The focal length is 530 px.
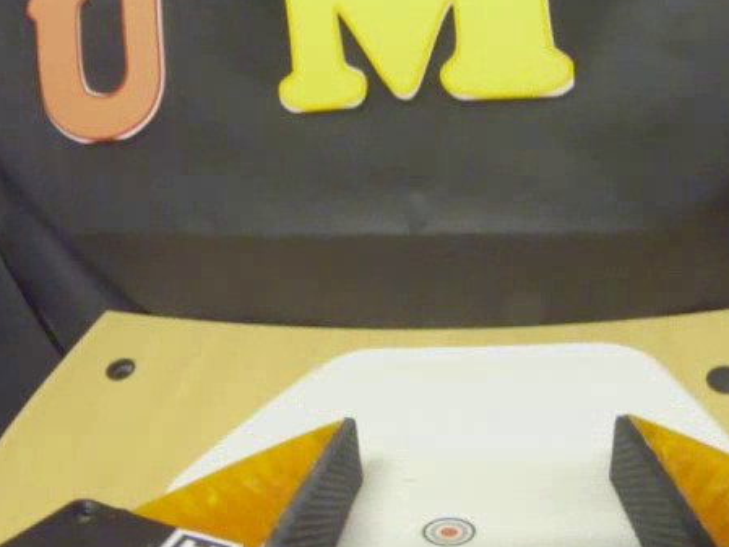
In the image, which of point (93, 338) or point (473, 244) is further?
point (93, 338)

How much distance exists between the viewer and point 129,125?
68.4cm

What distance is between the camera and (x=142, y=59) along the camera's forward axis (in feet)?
2.046

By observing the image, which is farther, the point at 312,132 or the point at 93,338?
the point at 93,338

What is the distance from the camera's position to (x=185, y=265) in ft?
2.617

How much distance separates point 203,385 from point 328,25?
560mm

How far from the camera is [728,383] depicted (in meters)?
0.503

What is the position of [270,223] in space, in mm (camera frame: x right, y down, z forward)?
(-131, -74, 706)

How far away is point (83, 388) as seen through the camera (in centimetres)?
73.1

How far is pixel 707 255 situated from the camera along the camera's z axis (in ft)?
1.806

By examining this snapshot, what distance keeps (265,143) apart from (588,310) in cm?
49.8

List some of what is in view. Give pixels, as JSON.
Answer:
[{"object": "lid", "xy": [455, 448]}]

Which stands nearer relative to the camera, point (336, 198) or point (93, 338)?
point (336, 198)

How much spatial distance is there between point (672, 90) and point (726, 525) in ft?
1.724

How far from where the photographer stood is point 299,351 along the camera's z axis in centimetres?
74.1

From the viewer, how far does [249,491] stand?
0.120m

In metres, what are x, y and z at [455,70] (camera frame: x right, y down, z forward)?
(0.092, -0.250, 0.521)

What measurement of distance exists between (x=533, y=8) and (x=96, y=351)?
878 millimetres
